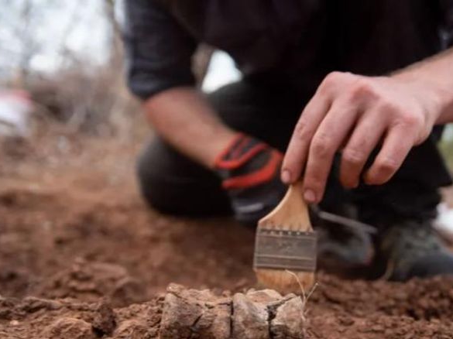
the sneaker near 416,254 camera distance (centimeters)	107.3
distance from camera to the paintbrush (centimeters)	82.2
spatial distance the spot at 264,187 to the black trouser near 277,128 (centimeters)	19.3
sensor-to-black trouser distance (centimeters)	119.7
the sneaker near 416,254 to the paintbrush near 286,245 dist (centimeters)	30.0
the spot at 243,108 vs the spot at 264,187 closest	spot at 264,187
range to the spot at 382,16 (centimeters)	104.8
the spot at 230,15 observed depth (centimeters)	105.2
